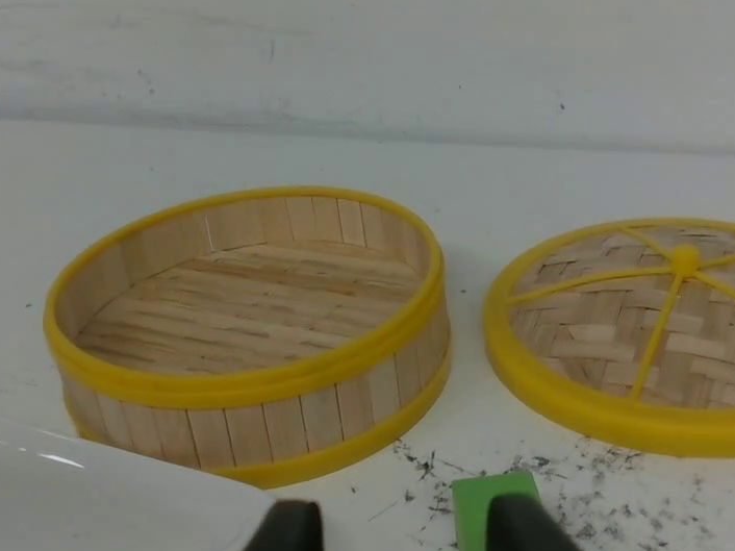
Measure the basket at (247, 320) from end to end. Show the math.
True size ≈ 19.8 cm
Edge pixels: (61, 376), (445, 304)
Apparent size = √((445 - 61)² + (376 - 304)²) = 391 px
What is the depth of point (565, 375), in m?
0.483
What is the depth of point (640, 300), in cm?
50.8
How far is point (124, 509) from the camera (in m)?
0.451
